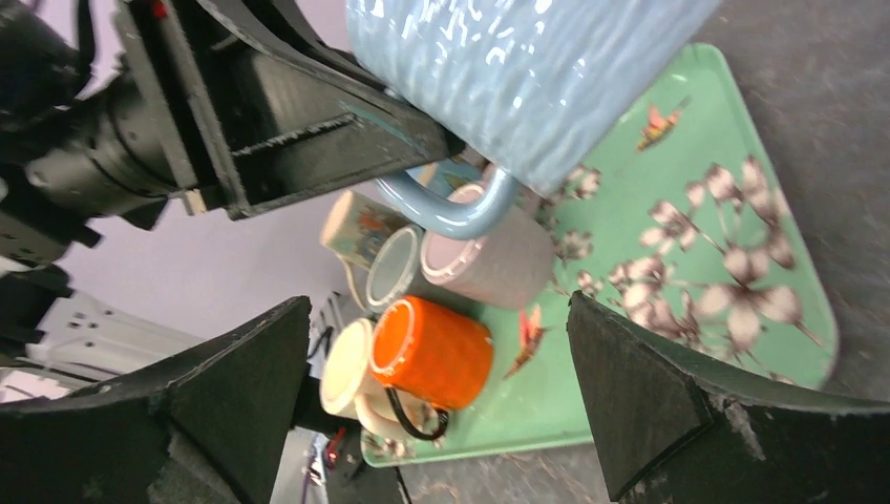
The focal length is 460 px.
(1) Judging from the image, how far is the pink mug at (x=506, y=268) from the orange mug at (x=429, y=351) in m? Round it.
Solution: The distance of the pink mug at (x=506, y=268) from the orange mug at (x=429, y=351) is about 0.10 meters.
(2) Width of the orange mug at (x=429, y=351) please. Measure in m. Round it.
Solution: The breadth of the orange mug at (x=429, y=351) is about 0.11 meters.
